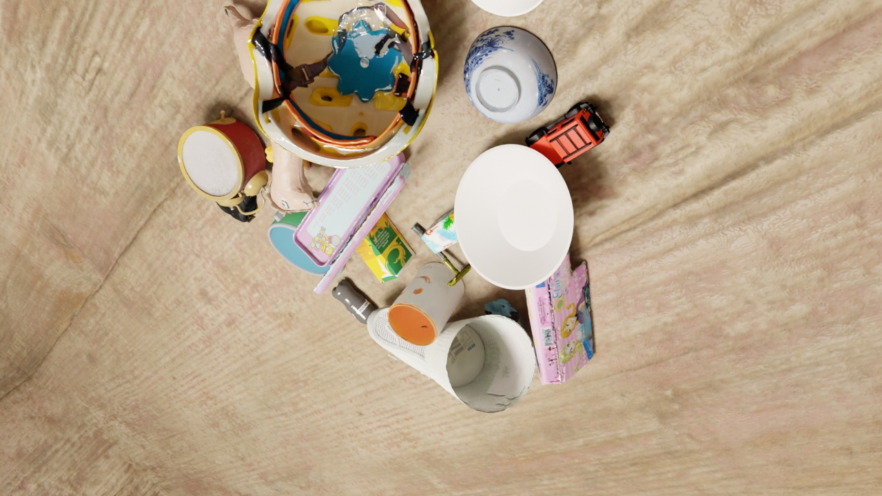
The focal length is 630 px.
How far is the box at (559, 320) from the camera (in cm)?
87.3
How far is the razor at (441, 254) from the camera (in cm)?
94.0
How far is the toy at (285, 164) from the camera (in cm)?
86.2
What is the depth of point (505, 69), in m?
0.694
